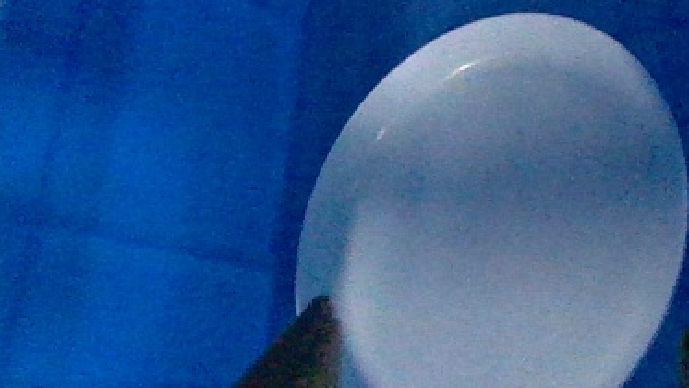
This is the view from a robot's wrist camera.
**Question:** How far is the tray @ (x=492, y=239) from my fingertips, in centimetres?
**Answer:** 22.1 centimetres

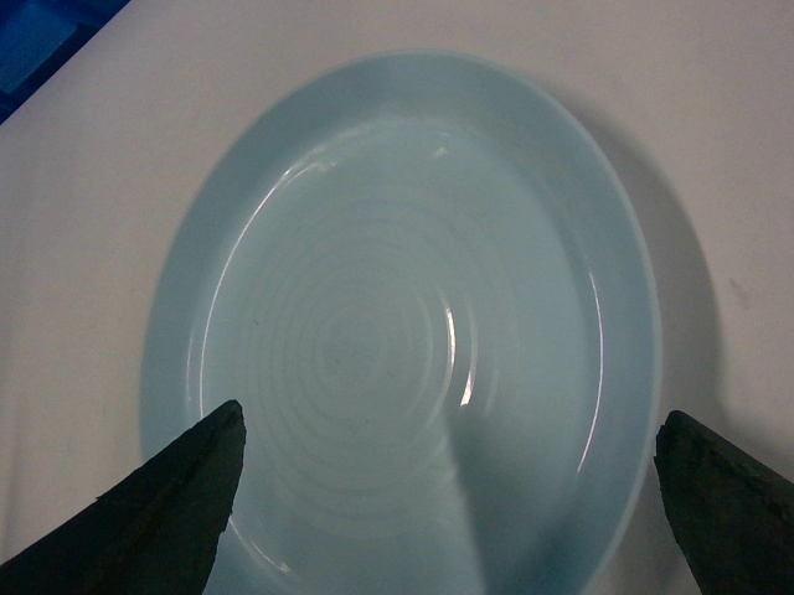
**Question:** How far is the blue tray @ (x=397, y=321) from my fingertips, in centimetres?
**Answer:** 5.3 centimetres

